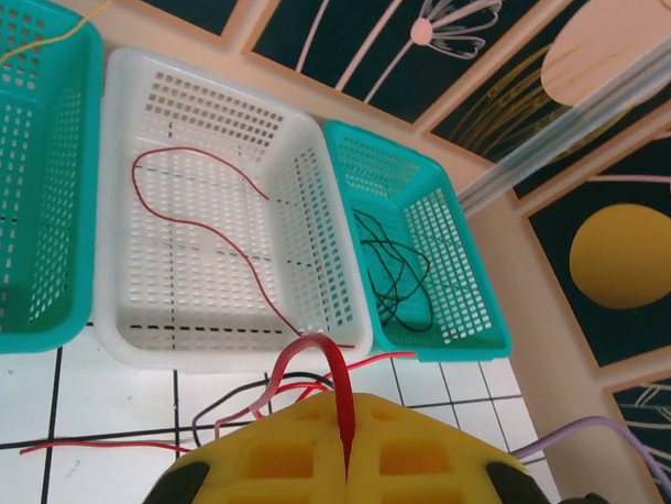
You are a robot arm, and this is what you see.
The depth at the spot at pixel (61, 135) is 41.5 centimetres.
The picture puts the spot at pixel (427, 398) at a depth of 60.8 centimetres.
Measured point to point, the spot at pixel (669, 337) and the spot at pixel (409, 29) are 60.2 centimetres apart.
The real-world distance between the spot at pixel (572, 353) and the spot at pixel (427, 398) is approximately 33.4 centimetres.
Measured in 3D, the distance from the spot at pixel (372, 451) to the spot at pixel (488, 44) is 69.7 centimetres.
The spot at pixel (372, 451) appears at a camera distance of 6.7 centimetres.
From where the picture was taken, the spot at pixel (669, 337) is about 66.2 centimetres away.
